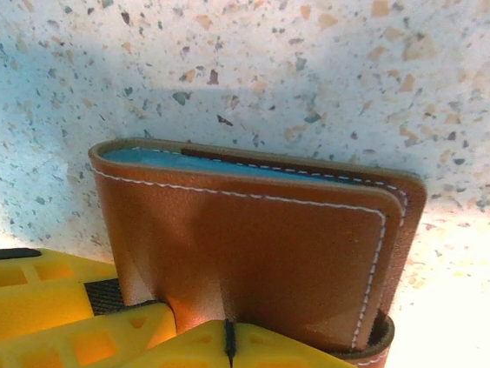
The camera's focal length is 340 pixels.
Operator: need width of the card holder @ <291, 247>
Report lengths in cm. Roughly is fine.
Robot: roughly 4 cm
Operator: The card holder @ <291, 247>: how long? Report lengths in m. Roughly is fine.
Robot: roughly 0.08 m
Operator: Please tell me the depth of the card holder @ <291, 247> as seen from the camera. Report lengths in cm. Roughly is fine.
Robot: roughly 7 cm
